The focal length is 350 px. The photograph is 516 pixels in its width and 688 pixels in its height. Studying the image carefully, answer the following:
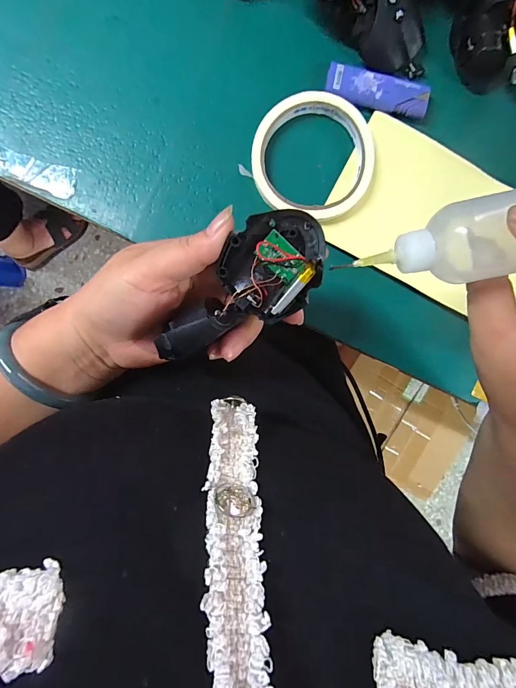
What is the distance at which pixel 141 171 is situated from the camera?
27.1 centimetres

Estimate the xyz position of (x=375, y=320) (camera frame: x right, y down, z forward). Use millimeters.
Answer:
(100, -20, 294)

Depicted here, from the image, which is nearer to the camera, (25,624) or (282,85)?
(25,624)

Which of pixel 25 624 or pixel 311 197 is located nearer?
pixel 25 624

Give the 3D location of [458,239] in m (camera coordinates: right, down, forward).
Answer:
(0.092, -0.048, 0.158)

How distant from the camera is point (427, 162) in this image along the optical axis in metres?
0.27

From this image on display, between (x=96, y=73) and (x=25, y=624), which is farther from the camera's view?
(x=96, y=73)

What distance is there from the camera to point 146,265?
0.612ft

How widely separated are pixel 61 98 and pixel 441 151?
0.973 feet

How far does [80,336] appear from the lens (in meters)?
0.21

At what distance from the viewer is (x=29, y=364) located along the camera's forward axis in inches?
8.24

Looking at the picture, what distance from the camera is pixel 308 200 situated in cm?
27.9

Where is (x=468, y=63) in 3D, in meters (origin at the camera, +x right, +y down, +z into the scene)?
(0.160, -0.214, 0.263)

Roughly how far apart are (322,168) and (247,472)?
0.792 ft

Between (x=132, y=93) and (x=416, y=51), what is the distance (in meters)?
0.22

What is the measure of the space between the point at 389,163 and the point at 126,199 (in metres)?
0.21

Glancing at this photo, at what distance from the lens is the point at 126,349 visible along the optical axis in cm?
21.6

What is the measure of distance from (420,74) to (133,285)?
0.28 metres

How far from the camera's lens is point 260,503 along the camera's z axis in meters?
0.15

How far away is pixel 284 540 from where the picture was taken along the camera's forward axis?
14.4 cm

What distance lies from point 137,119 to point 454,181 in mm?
252
